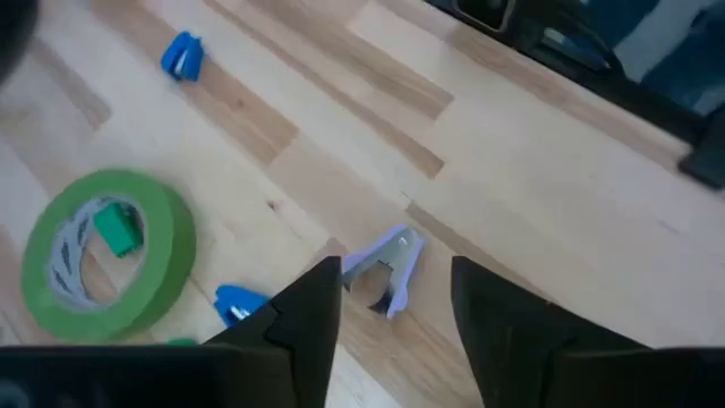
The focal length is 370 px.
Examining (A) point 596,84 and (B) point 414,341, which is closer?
(B) point 414,341

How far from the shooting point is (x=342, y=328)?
0.229 m

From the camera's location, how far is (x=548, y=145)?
9.29 inches

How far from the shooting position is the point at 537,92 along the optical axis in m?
0.248

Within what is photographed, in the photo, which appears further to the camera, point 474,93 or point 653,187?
point 474,93

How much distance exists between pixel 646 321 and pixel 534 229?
0.075 meters

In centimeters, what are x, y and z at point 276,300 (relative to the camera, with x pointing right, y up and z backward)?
(-1.8, -1.9, -7.5)

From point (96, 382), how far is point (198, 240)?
24.7cm

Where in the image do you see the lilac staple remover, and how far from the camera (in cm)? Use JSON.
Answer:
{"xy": [385, 269], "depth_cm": 23.4}

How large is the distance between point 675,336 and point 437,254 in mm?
132

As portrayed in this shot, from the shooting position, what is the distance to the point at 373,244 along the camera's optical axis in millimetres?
239

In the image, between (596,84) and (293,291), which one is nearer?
(293,291)

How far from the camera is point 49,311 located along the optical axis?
0.243m

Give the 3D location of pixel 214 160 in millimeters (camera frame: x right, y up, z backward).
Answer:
(-116, 36, -282)

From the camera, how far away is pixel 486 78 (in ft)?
0.844

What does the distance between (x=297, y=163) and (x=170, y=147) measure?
0.111 meters

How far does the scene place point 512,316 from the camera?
0.231ft

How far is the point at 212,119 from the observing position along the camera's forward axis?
293mm
